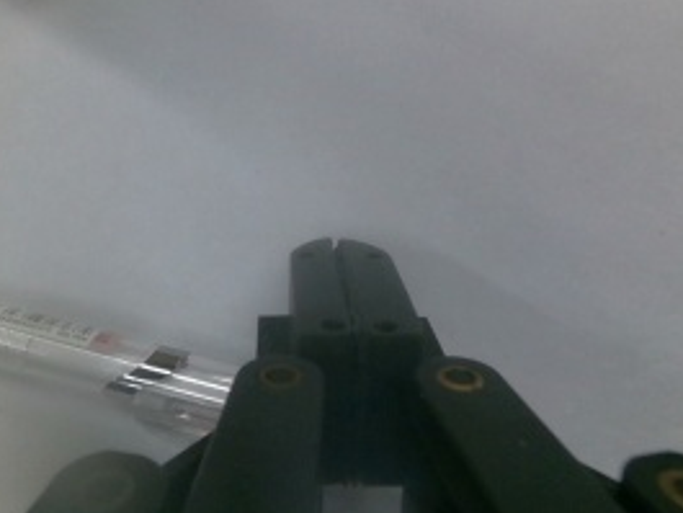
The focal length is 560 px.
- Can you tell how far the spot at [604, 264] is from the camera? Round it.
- 12cm
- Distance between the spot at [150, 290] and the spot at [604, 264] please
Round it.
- 9cm
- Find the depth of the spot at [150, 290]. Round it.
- 11cm
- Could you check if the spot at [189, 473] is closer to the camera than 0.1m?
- yep
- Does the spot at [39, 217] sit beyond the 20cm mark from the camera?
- nope
